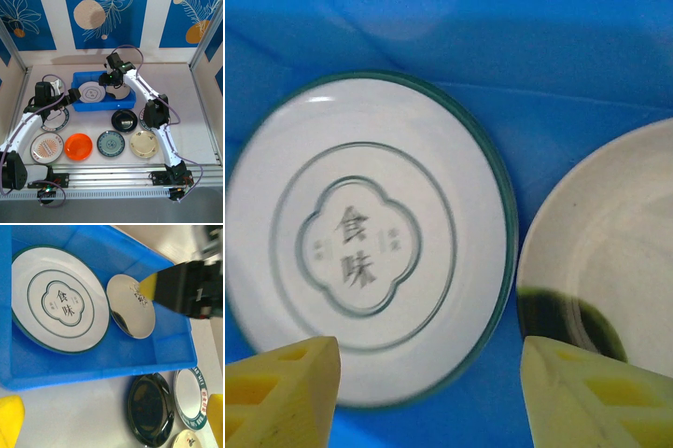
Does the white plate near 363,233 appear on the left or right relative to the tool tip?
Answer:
left
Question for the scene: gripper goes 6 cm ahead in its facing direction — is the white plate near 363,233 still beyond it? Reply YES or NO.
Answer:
YES.
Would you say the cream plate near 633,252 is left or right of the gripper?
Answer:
right
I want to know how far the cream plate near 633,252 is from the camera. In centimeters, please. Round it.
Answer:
16
